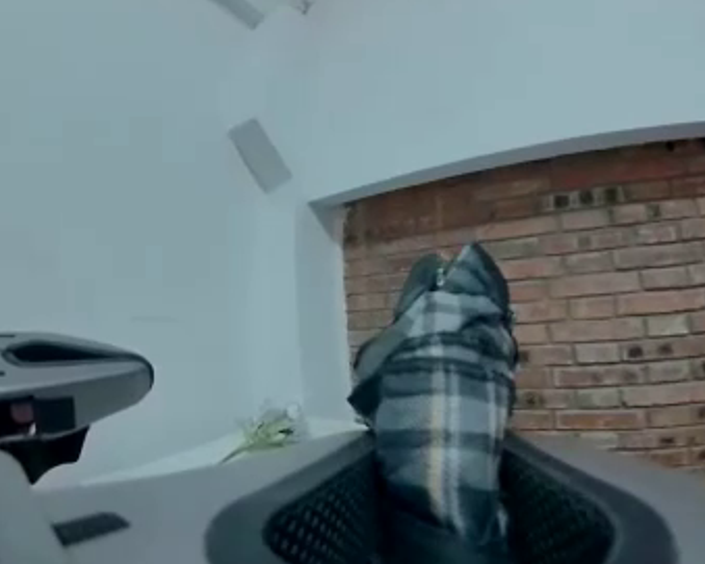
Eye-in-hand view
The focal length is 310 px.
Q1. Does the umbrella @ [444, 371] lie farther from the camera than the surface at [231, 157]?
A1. no

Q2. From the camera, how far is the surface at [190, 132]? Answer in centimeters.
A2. 90.1 centimeters

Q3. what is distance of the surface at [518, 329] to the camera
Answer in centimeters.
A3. 75.7 centimeters

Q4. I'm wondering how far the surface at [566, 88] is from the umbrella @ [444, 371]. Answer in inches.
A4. 32.8 inches

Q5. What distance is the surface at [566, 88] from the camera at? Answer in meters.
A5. 0.563 meters

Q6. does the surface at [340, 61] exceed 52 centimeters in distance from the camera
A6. yes

